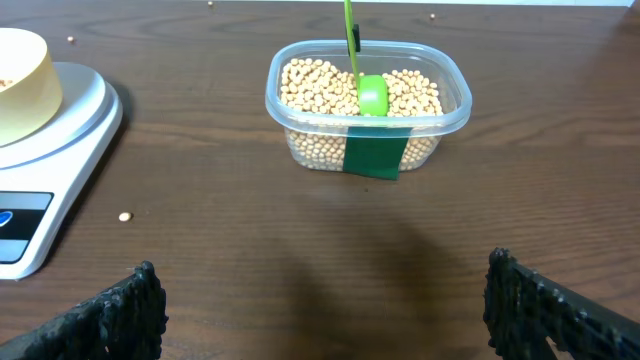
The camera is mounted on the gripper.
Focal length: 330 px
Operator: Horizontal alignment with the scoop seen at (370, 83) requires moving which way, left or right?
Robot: Right
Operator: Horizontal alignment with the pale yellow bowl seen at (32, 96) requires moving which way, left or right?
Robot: Left
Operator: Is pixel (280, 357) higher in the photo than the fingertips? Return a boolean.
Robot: False
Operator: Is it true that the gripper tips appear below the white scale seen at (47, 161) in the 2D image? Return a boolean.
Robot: True
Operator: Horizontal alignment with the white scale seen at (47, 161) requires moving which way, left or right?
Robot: Left
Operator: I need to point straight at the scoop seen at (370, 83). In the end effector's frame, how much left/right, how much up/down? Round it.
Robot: Right: 0.05 meters / up: 0.03 meters
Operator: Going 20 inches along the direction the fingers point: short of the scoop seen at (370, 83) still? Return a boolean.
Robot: False
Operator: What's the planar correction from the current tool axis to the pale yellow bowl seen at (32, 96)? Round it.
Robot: Left: 0.22 meters / up: 0.03 meters
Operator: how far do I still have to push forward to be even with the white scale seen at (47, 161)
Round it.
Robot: Around 0.17 meters
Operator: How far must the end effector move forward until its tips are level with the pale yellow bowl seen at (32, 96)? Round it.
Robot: Around 0.17 meters
